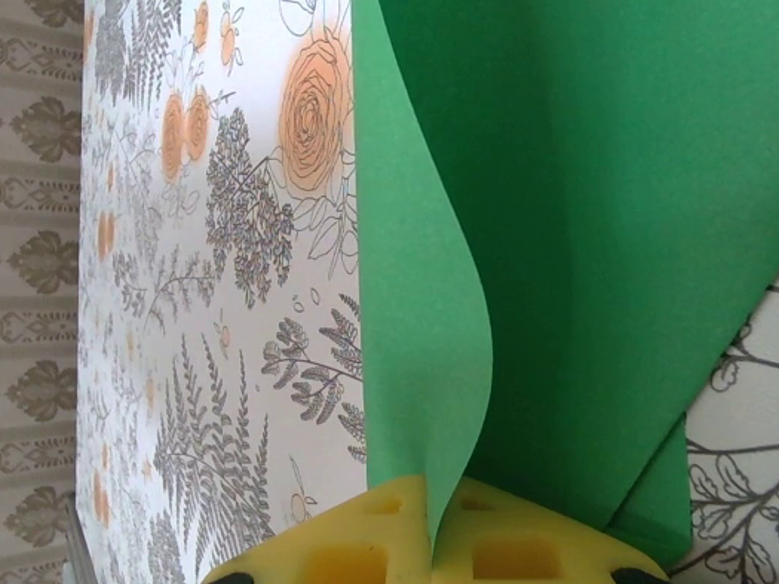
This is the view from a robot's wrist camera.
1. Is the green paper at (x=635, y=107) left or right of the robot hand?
right
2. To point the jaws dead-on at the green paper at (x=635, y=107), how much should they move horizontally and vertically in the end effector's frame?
right: 2.6cm, up: 6.1cm
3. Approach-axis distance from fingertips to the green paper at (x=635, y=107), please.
0.6cm
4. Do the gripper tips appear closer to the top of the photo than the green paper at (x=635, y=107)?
no
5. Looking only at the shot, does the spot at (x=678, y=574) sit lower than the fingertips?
yes
